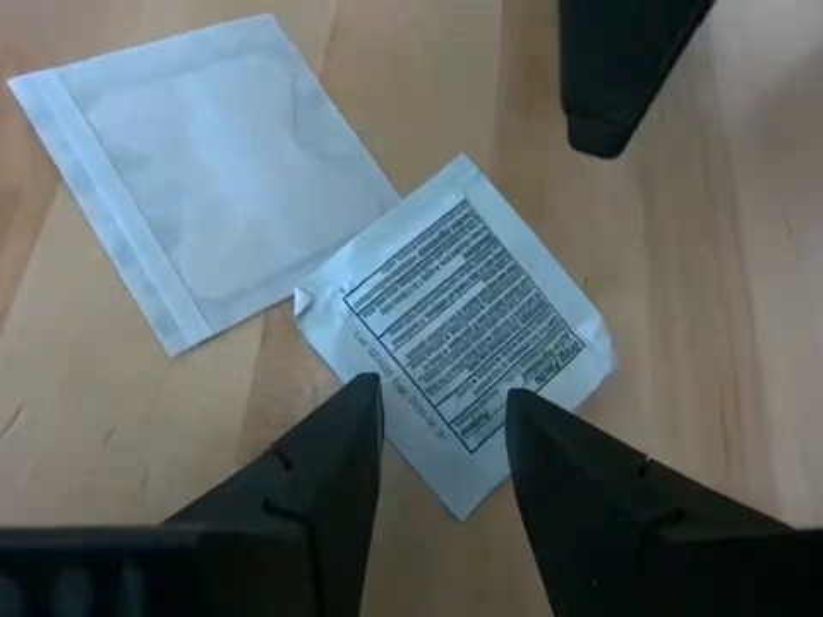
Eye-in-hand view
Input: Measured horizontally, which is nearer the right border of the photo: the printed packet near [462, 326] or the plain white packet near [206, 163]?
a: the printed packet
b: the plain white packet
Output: a: the printed packet
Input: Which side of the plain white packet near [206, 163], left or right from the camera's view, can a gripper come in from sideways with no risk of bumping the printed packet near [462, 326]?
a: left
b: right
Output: a: left
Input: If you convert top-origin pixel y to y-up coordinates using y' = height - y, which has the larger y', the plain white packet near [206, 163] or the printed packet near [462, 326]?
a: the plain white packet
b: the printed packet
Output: a: the plain white packet
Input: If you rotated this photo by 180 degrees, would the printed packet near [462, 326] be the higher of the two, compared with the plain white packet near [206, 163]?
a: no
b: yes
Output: b: yes
